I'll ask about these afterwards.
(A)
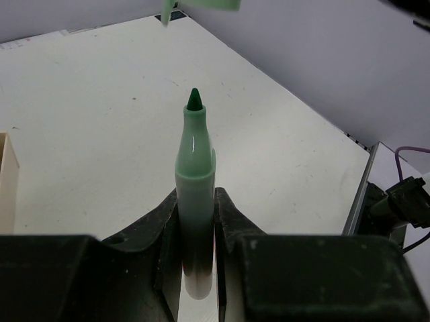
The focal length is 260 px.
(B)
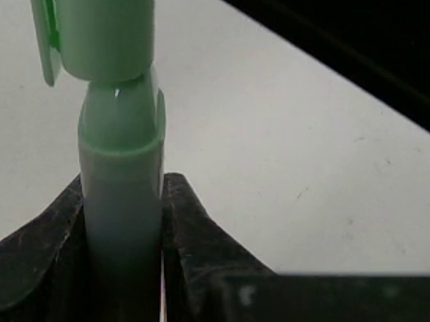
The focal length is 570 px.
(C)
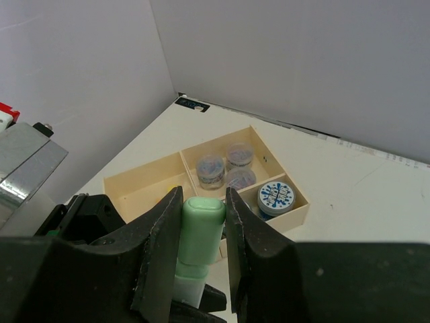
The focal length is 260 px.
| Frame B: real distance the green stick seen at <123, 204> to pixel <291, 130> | 474 mm. |
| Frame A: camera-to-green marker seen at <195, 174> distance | 88 mm. |
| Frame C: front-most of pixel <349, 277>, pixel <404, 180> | Pixel <349, 277>. |
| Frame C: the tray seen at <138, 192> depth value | 578 mm. |
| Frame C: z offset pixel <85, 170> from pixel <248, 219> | 559 mm. |
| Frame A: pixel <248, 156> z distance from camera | 540 mm. |
